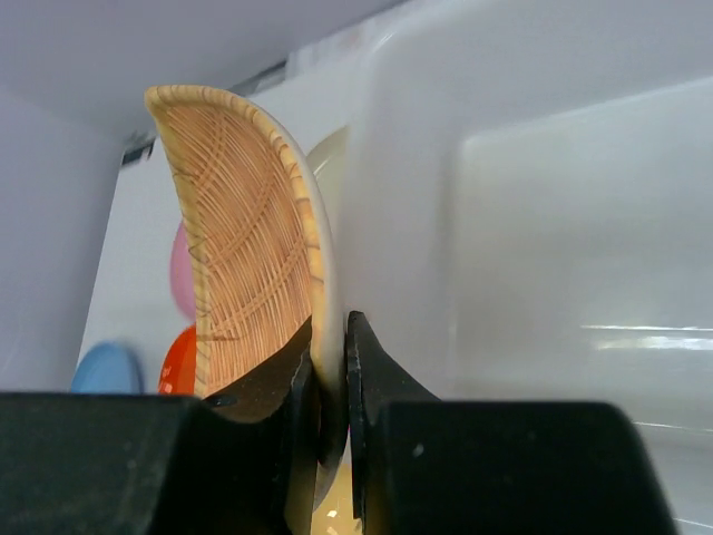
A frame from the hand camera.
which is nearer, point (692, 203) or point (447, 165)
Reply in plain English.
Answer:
The closer one is point (692, 203).
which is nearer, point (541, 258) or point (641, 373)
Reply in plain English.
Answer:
The closer one is point (641, 373).
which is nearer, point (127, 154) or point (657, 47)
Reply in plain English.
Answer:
The closer one is point (657, 47).
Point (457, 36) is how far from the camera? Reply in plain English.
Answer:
I'd say 301 millimeters.
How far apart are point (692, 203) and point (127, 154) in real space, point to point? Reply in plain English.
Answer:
Roughly 871 millimeters.
